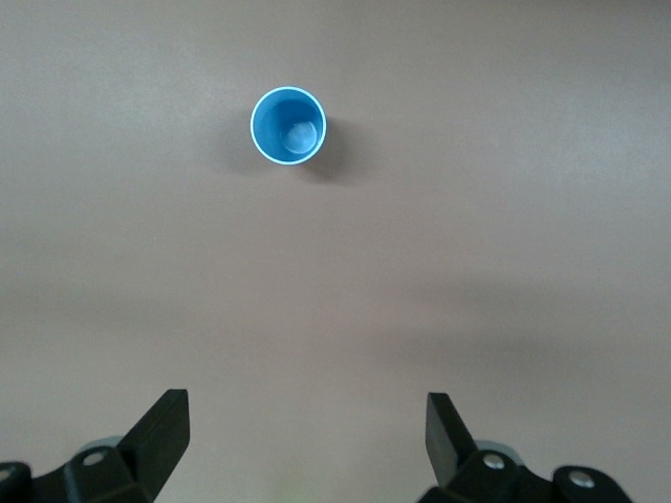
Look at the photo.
[INFO] camera range gap the surface at x=380, y=396 over the surface at x=209, y=62: 8.4 cm.
[INFO] est. distance the surface at x=380, y=396 to the surface at x=559, y=209: 35.9 cm.
[INFO] the surface at x=559, y=209 distance from viewpoint: 53.5 cm.
[INFO] the surface at x=580, y=429 vs the surface at x=491, y=82 nearer: The surface at x=491, y=82.
[INFO] dist the surface at x=628, y=431 to the surface at x=491, y=82: 54.1 cm.
[INFO] real distance the surface at x=96, y=285 to the surface at x=580, y=429: 72.9 cm.
